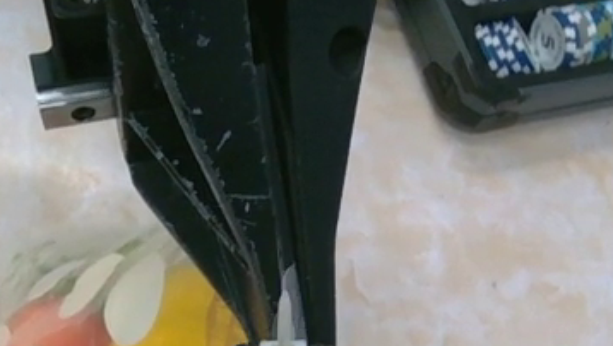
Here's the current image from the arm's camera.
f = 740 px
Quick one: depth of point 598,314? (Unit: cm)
That's 46.1 centimetres.
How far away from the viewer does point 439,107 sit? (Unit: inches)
Close to 19.4 inches.
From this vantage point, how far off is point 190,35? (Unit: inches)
It's 5.1 inches away.
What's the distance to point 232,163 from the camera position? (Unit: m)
0.139 metres or so.
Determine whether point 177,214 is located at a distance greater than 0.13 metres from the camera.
Yes
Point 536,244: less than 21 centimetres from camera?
No
